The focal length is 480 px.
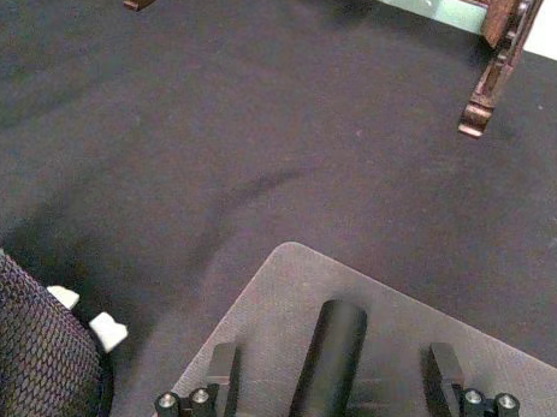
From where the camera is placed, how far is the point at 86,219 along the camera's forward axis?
23.4 centimetres

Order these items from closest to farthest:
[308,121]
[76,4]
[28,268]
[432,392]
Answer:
[432,392] < [28,268] < [308,121] < [76,4]

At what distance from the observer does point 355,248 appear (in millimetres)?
218

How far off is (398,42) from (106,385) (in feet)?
0.865

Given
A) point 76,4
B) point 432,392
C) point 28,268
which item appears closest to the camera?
point 432,392

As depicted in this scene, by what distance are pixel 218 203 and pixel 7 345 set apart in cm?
12.5

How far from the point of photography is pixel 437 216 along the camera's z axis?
0.744 ft

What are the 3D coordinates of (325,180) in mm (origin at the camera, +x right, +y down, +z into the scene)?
(24, -14, 243)

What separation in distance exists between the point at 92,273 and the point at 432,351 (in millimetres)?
148

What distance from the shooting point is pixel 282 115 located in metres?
0.273

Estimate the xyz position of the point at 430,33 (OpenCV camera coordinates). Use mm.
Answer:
(104, -121, 317)

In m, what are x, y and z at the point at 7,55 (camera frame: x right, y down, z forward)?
(-0.173, -0.098, 0.315)

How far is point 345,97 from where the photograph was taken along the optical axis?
28.1cm

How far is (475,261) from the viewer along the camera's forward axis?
211mm

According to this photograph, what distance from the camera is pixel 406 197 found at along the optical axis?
0.235 m

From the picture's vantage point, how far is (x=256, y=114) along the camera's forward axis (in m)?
0.275

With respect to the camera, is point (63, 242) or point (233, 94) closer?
point (63, 242)

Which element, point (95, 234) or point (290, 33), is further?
point (290, 33)

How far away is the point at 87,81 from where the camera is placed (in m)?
0.297

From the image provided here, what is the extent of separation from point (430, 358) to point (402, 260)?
4.9 centimetres

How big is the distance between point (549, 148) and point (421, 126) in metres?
0.071

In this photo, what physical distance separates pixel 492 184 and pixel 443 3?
155mm

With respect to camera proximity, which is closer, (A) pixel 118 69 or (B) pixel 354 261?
(B) pixel 354 261
